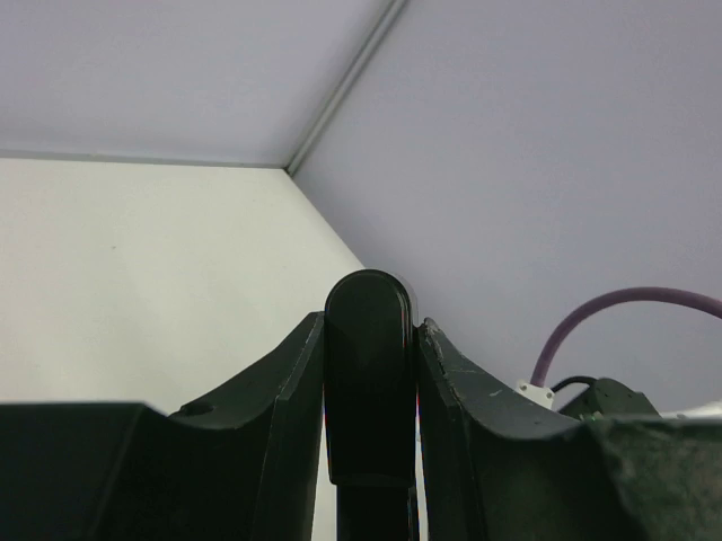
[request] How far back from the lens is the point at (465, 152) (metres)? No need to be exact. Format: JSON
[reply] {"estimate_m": 0.79}
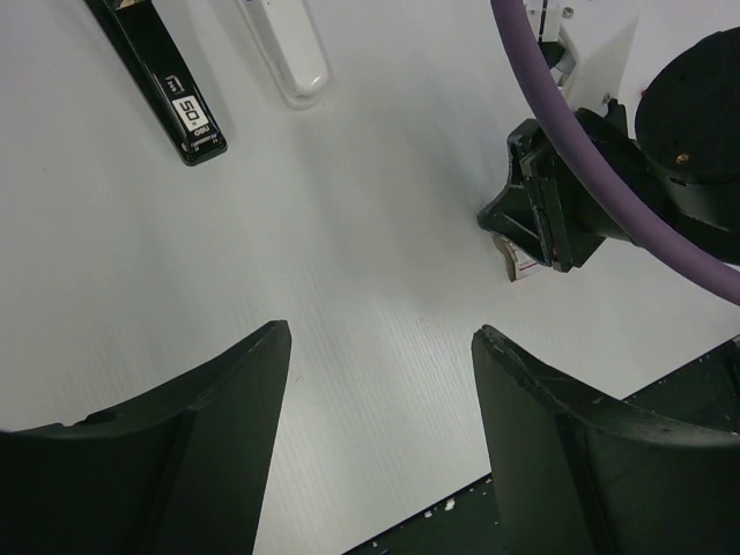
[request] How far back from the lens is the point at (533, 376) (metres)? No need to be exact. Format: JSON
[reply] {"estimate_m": 0.10}
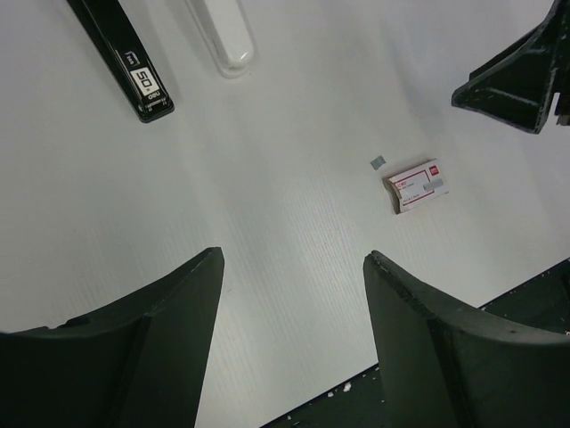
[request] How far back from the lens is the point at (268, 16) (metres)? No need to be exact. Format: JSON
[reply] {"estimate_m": 0.34}
